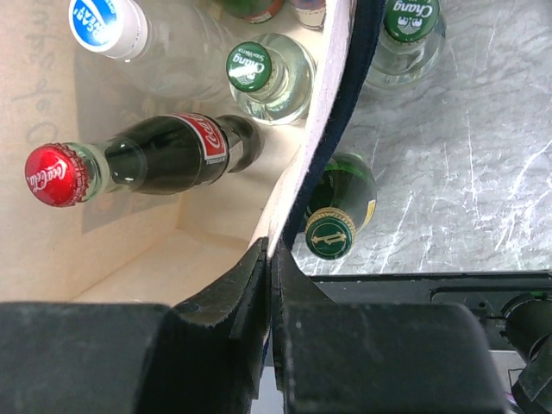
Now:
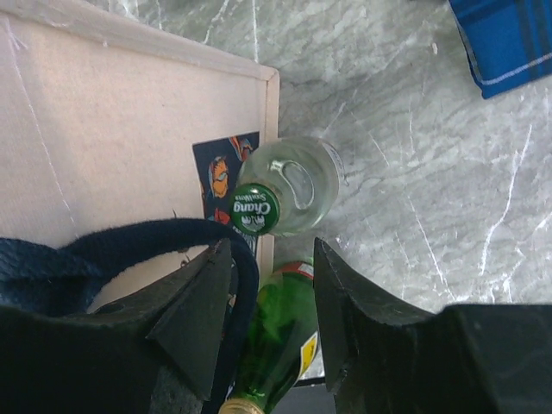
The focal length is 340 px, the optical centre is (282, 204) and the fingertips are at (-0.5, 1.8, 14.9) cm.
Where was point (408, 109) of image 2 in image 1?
[493, 24]
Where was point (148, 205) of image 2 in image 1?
out of view
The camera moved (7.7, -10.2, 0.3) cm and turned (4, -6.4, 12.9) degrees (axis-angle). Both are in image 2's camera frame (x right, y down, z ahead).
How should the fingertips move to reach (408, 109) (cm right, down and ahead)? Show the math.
Same point in image 1: (493, 24)
Lens distortion: small
With the camera's turn undone = (493, 24) rotated by (-4, 6.4, -12.9) degrees = (493, -6)
Shift in y = -6 - 109 = -115 px
Pixels from centre = -6 - 204 = -210 px
Depth = (focal length * move down - pixels from centre * move ahead) / shift = (340 * (-10.2) - (-210) * 0.3) / (-115) = (-3468 - (-63)) / (-115) = -3405 / (-115) = 29.6 cm
Right of the camera = (x - centre x) * depth / focal length = (408 - 282) * 29.6 / 340 = 11.0 cm
Down from the camera = (y - centre y) * depth / focal length = (109 - 204) * 29.6 / 340 = -8.3 cm
Offset = (right, down, depth) - fingertips = (11.0, -8.3, 29.6) - (-0.5, 1.8, 14.9) = (11.5, -10.1, 14.7) cm
Would closing now pinch that exact spot? no
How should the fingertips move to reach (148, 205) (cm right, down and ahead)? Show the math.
Same point in image 1: out of view, so can't triangulate
Estimated depth ≈ 13.9 cm
Right of the camera = (x - centre x) * depth / focal length = (148 - 282) * 13.9 / 340 = -5.5 cm
Down from the camera = (y - centre y) * depth / focal length = (205 - 204) * 13.9 / 340 = 0.0 cm
Offset = (right, down, depth) - fingertips = (-5.5, 0.0, 13.9) - (-0.5, 1.8, 14.9) = (-5.0, -1.8, -1.0) cm
Would closing now pinch that exact spot? no
